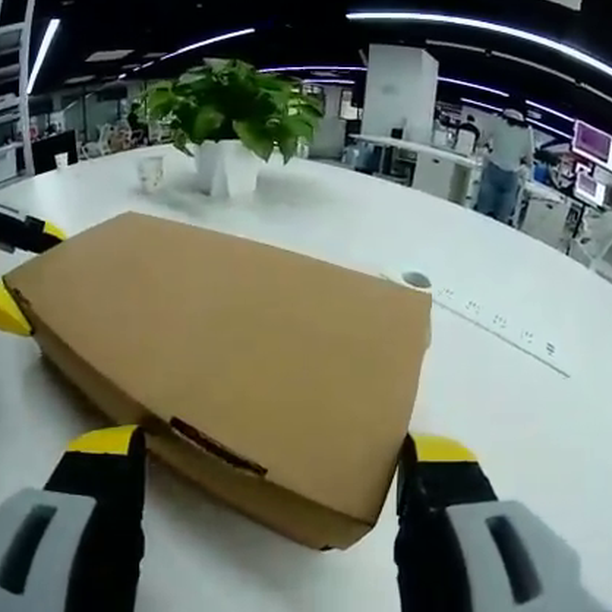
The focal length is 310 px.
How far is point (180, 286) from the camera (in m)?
0.17
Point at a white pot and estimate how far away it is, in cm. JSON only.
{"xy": [229, 166], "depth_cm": 60.7}
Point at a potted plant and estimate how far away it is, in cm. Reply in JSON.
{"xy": [237, 113], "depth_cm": 52.5}
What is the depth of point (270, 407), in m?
0.11
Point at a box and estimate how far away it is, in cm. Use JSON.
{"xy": [264, 362], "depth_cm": 12.5}
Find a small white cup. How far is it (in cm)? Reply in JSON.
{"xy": [150, 169], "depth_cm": 65.6}
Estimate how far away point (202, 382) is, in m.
0.12
